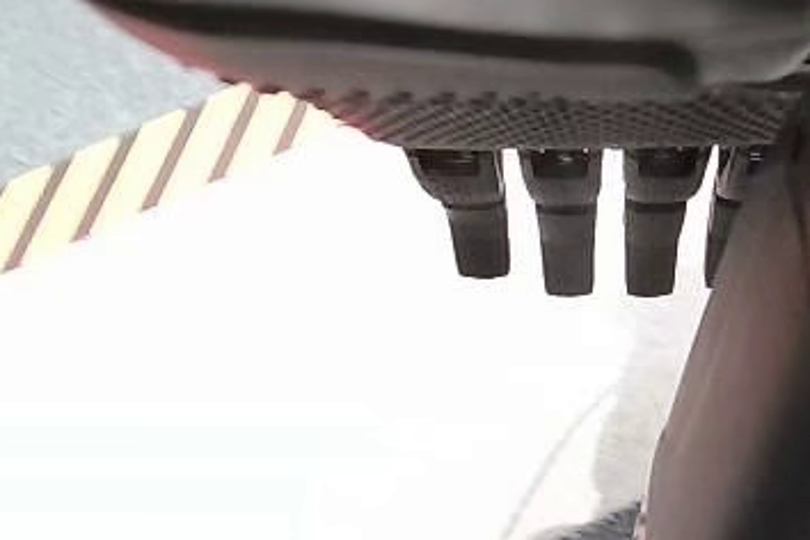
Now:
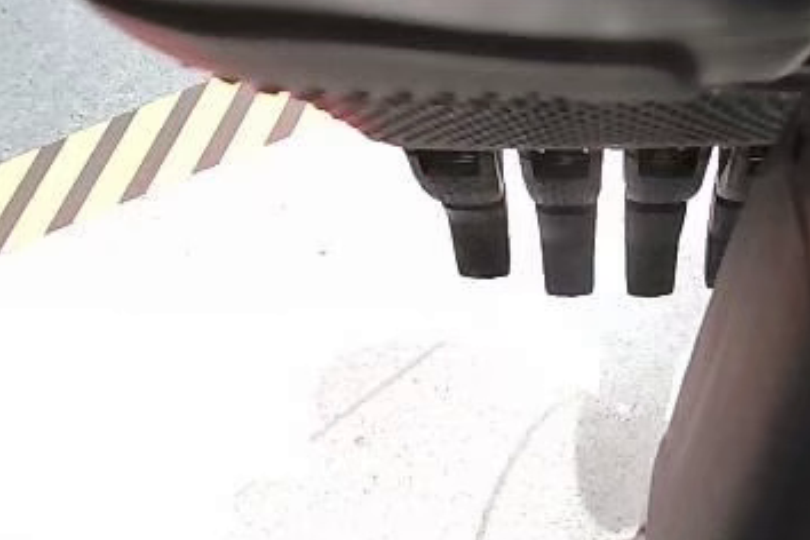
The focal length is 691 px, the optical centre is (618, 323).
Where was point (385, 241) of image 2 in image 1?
[373, 246]
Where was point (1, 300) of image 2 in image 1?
[28, 305]
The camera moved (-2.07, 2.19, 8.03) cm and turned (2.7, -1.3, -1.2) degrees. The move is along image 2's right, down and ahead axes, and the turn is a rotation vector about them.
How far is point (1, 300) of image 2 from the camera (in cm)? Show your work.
Same point in image 1: (28, 305)
Lens distortion: small
With the camera's turn undone = (28, 305) rotated by (-2.7, 1.3, 1.2) degrees = (55, 326)
Parallax in x = 55 - 1 = 54 px
Pixels from centre = 55 - 618 = -563 px
Depth = (focal length * move right - pixels from centre * move ahead) / parallax = (691 * (-2.07) - (-563) * 8.03) / 54 = (-1430.37 - (-4520.89)) / 54 = 3090.52 / 54 = 57.2 cm
